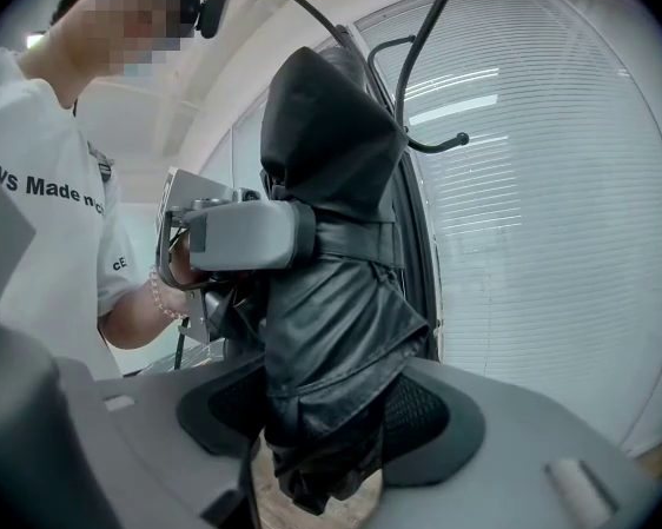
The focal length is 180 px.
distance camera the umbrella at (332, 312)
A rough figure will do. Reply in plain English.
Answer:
I'd estimate 7 cm.
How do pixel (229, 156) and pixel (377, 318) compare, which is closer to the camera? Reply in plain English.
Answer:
Pixel (377, 318) is closer.
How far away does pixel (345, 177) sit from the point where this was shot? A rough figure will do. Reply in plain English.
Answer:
It's about 7 cm away.
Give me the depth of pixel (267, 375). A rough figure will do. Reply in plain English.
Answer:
It's 8 cm away.
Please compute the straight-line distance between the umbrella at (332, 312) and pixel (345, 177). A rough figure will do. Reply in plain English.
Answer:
Close to 5 cm.
